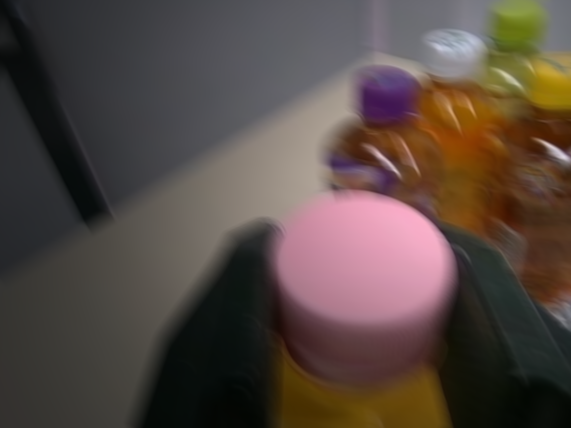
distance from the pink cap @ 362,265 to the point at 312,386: 0.9 in
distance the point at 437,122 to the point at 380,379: 8.7 in
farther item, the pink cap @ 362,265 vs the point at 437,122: the point at 437,122
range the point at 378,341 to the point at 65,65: 29.4 in
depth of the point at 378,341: 2.8 in
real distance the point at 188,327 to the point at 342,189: 7.5 in
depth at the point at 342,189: 9.8 in
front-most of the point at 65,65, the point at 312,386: the point at 312,386
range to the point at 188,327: 2.6 in
